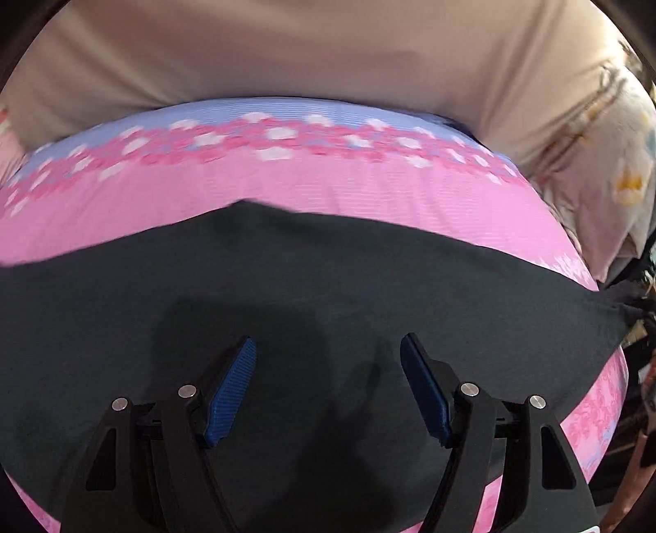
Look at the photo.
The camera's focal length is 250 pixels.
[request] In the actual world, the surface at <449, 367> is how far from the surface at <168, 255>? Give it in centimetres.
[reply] 17.0 cm
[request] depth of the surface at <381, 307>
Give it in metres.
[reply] 0.163 m
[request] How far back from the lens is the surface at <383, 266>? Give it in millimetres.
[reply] 183 mm
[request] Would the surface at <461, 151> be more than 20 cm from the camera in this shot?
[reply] yes
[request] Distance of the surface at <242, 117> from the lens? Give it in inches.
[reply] 11.8 in
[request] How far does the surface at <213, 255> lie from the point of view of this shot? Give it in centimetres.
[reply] 15.4 cm
